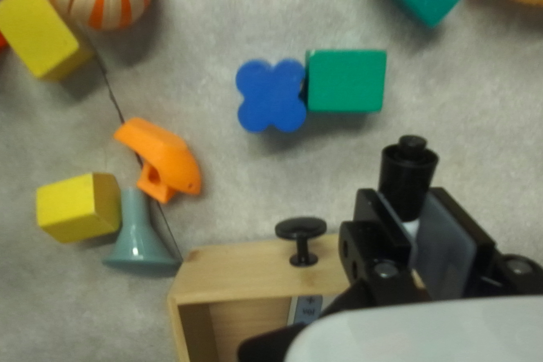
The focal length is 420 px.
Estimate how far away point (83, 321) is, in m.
0.353
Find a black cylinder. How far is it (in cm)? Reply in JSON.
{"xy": [409, 159], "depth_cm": 14.7}
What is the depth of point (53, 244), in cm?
32.4
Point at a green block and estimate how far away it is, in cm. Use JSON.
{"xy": [344, 71], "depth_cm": 22.4}
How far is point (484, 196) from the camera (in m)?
0.279
